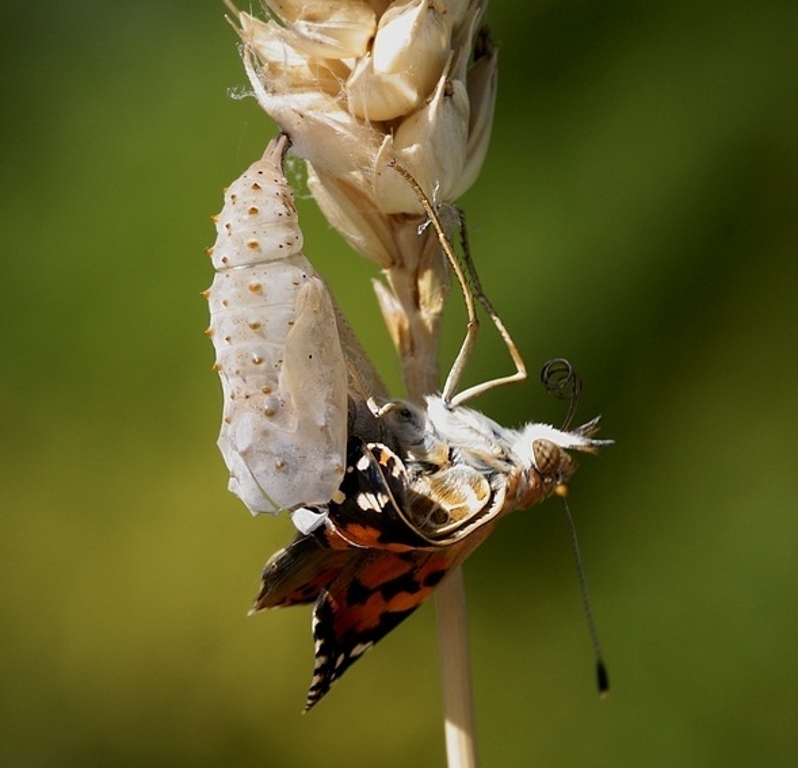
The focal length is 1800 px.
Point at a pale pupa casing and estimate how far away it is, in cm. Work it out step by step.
Location: (275, 348)
Edges: (267, 148), (291, 508)
Apparent size = √((291 − 267)² + (508 − 148)²) = 361 px
Physical size ≈ 2.2 cm
Depth = focal length × physical size / apparent size = 1800 × 2.2 / 361 = 11.0 cm
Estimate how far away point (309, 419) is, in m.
0.110
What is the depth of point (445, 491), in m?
0.112
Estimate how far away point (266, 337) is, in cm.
10.9
